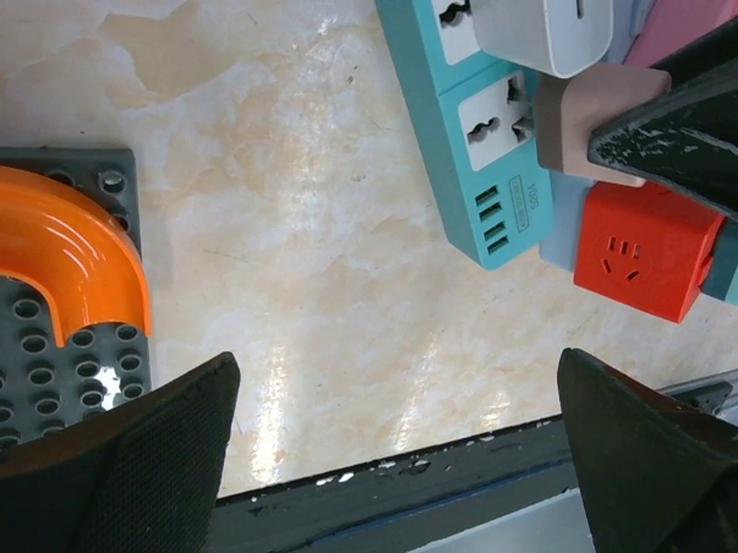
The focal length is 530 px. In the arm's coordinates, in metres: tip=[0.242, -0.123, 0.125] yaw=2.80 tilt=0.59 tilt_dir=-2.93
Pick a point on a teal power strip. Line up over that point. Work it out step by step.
Teal power strip: pixel (466, 88)
Where the gripper would land: (273, 213)
Offset right in the image ≈ 0.074 m
Offset up in the image ≈ 0.051 m
Image right, in the arm's axes = (cos(yaw), sin(yaw)) = (cos(2.80), sin(2.80)) = (-0.942, 0.335)
Image up, in the arm's axes = (-sin(yaw), cos(yaw)) = (-0.335, -0.942)
Move = offset right × image right + offset up × image up = 0.074 × (-0.942, 0.335) + 0.051 × (-0.335, -0.942) = (-0.087, -0.023) m
New position = tip + move = (0.242, -0.123) + (-0.087, -0.023) = (0.155, -0.146) m
Length of the move = √((-0.087)² + (-0.023)²) = 0.090 m
Lined up before moving (within 0.02 m)? 0.090 ≥ 0.02, so no
